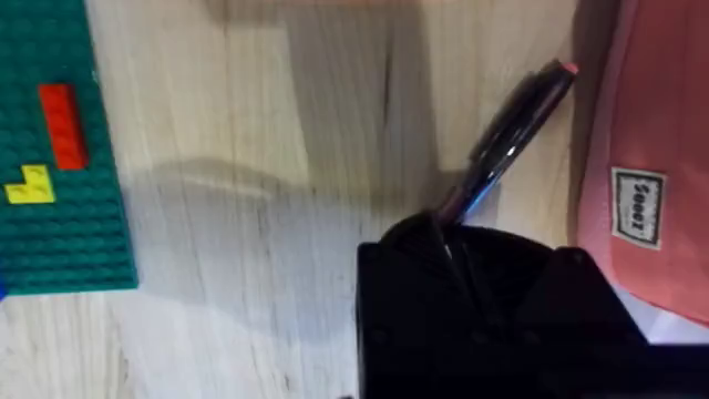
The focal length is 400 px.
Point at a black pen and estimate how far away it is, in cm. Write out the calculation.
Position in the image: (540, 92)
Opposite edges: (487, 128), (519, 153)
Apparent size = √((519 - 487)² + (153 - 128)²) = 41 px
Real size ≈ 2.0 cm
Distance = focal length × real size / apparent size = 400 × 2.0 / 41 = 19.5 cm
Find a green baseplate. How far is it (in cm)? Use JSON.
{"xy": [64, 238], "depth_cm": 17.9}
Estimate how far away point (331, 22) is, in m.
0.16
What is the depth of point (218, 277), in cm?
20.1
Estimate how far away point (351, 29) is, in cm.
16.6
